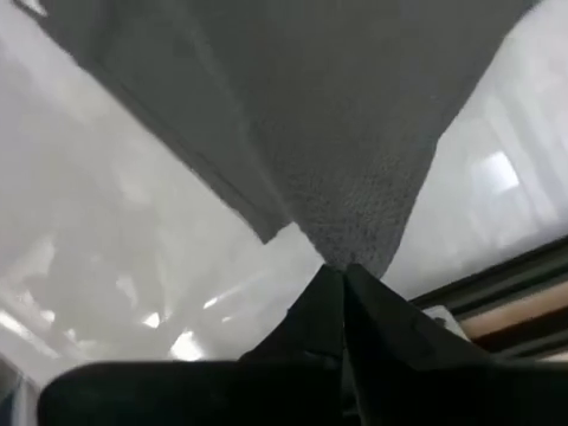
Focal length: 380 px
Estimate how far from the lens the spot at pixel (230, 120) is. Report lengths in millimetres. 253mm.
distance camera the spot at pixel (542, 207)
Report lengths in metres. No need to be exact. 0.23m.
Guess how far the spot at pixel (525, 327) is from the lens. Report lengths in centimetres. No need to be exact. 25cm.
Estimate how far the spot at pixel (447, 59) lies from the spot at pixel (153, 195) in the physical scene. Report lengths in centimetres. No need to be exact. 22cm.
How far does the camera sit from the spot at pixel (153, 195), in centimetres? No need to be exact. 29cm.
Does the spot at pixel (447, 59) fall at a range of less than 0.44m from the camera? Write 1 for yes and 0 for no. 1
